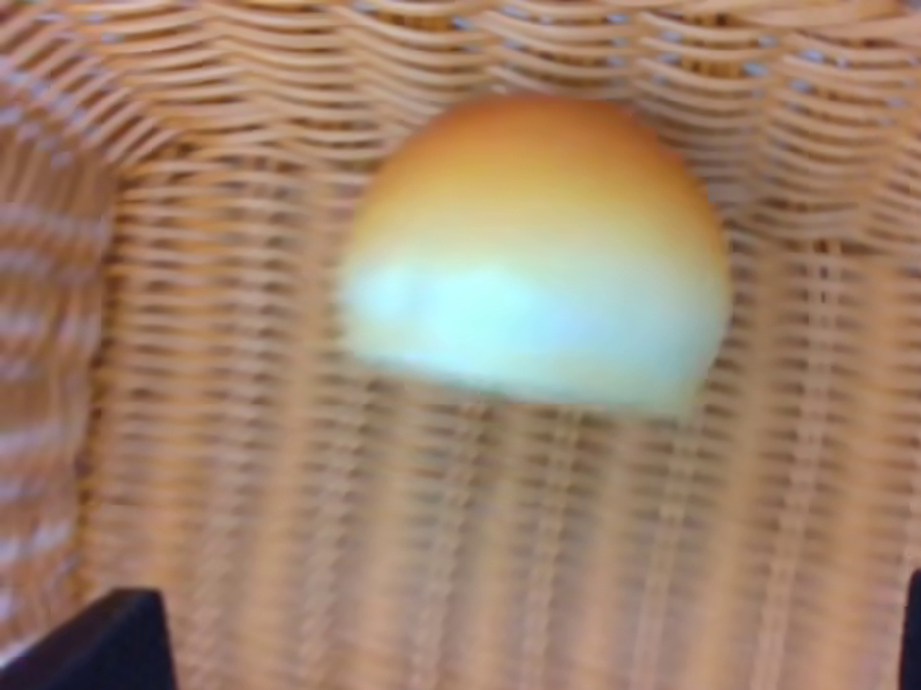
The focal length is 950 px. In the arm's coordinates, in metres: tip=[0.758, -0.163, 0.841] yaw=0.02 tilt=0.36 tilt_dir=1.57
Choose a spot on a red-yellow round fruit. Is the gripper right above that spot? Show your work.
Red-yellow round fruit: pixel (537, 253)
Going straight down, the gripper lands at: (516, 505)
Gap right in the picture ≈ 0.002 m
Gap up in the picture ≈ 0.051 m
Picture right, in the arm's axes = (cos(yaw), sin(yaw)) = (cos(0.02), sin(0.02)) = (1.000, 0.020)
Picture up, in the arm's axes = (-sin(yaw), cos(yaw)) = (-0.020, 1.000)
Move = gap right * picture right + gap up * picture up = 0.002 * (1.000, 0.020) + 0.051 * (-0.020, 1.000) = (0.001, 0.051) m
Goal = tip + move = (0.758, -0.163) + (0.001, 0.051) = (0.759, -0.112) m
Distance to move = sqrt(0.001^2 + 0.051^2) = 0.051 m
Lined up (within 0.02 m)? 0.051 >= 0.02, so no
